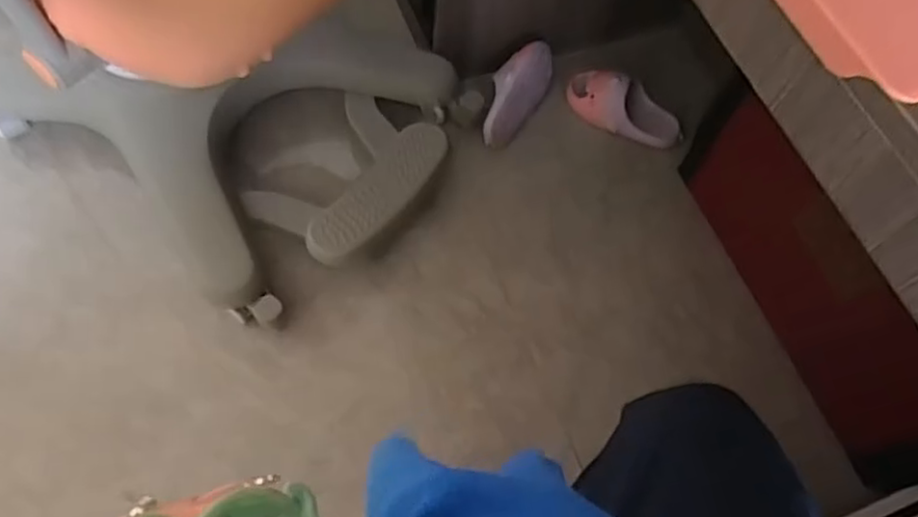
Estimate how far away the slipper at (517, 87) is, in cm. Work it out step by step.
Edge pixels: (550, 48), (483, 136)
Real span parallel to the image plane ≈ 20.1 cm
Span in the image = √((550 - 483)² + (136 - 48)²) = 111 px
Focal length ≈ 660 px
Depth = focal length · real span / span in the image = 660 · 20.1 / 111 = 119.5 cm
